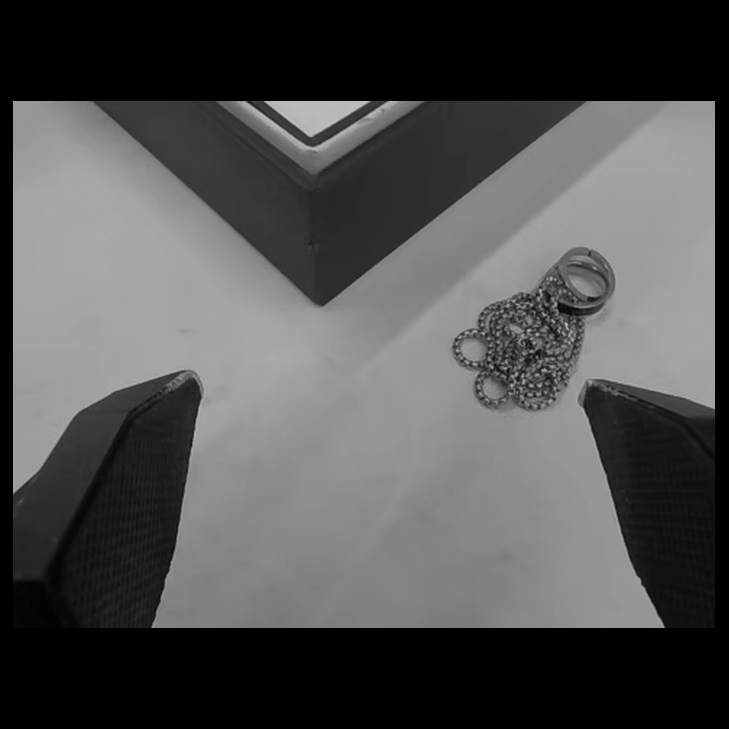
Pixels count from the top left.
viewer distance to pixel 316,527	16 cm.
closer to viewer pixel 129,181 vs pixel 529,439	Pixel 529,439.
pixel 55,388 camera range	18 cm.
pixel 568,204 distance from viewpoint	22 cm.
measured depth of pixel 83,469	6 cm.
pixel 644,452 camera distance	8 cm.
